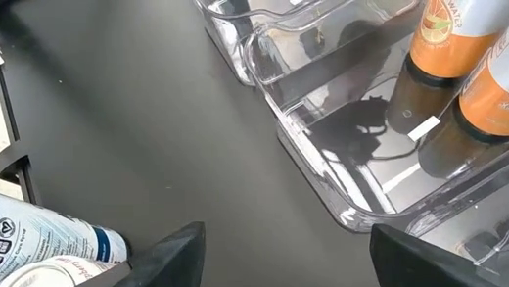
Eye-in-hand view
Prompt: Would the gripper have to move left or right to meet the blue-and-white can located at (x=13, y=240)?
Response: left

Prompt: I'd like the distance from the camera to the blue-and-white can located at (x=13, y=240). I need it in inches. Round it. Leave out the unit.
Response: 7

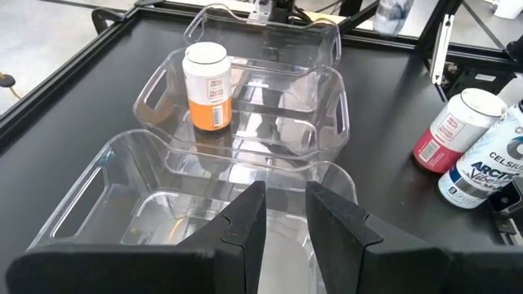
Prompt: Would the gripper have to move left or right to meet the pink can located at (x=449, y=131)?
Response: right

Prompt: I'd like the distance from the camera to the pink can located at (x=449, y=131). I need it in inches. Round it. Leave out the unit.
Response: 14

